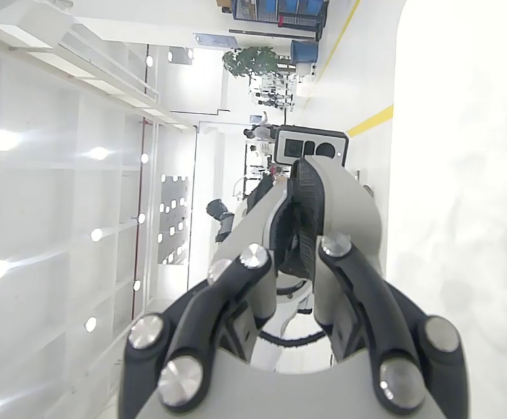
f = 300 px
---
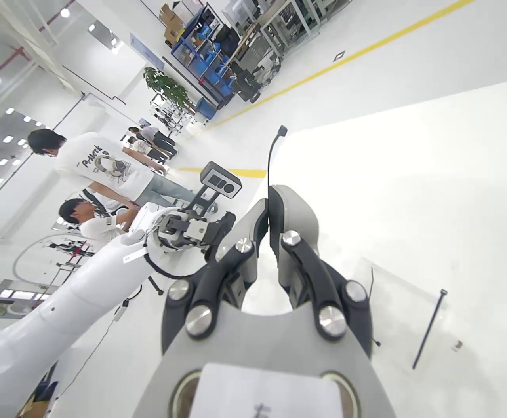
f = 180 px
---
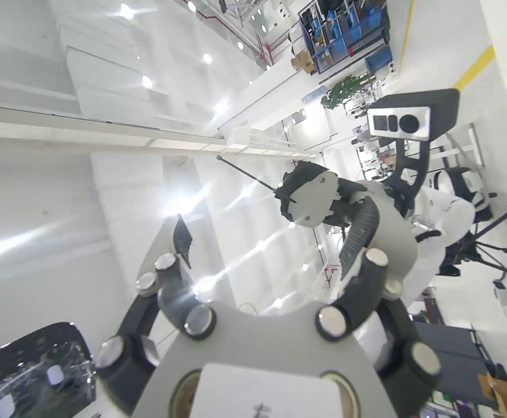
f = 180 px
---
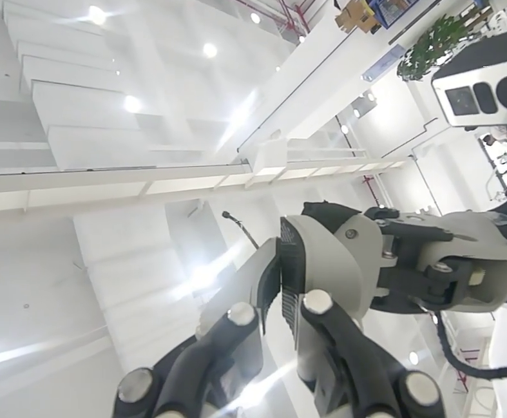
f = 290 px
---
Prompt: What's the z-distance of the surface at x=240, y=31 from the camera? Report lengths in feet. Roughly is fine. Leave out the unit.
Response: 21

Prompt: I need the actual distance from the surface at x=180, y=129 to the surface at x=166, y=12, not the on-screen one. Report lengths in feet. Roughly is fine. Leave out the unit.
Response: 8

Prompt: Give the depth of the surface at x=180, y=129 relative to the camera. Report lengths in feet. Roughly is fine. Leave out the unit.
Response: 16

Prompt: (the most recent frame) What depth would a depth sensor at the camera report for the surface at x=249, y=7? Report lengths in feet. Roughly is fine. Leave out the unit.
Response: 22

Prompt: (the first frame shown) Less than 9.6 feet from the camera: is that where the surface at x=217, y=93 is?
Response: No

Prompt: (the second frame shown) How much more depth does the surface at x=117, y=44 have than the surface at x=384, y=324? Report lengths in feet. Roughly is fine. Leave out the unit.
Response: 15

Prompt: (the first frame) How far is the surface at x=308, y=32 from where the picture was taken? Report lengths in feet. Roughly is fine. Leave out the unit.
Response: 16

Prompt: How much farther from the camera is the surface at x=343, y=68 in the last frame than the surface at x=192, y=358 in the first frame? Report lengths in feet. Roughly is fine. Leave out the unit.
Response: 16

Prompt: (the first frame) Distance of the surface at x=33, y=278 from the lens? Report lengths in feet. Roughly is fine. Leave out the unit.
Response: 17

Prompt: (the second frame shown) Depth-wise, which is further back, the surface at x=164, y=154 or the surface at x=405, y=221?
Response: surface at x=164, y=154

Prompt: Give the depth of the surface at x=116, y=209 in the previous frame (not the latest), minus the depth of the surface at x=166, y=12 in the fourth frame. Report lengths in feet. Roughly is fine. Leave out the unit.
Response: -6

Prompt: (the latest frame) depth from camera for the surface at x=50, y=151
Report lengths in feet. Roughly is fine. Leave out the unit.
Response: 14

